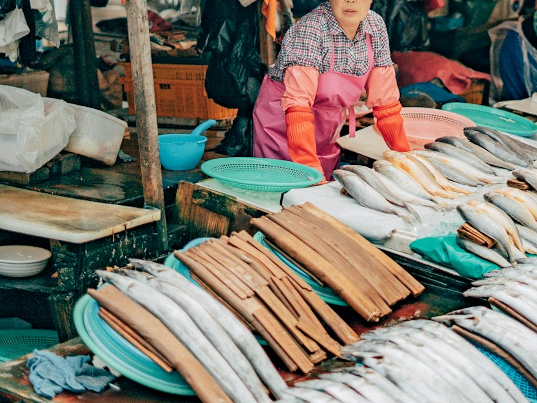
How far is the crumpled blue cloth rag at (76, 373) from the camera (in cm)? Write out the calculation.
Edge pixels: (32, 384), (114, 375)
Real span ≈ 29.3 cm
Apparent span = √((114 − 32)² + (384 − 375)²) = 82 px
Focal length ≈ 1010 px
Distance = focal length × real span ÷ apparent span = 1010 × 29.3 ÷ 82 = 360.9 cm
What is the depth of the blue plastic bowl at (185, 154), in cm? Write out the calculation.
Edge pixels: (158, 150), (204, 150)
Real span ≈ 28.9 cm
Apparent span = 204 − 158 = 46 px
Distance = focal length × real span ÷ apparent span = 1010 × 28.9 ÷ 46 = 634.5 cm
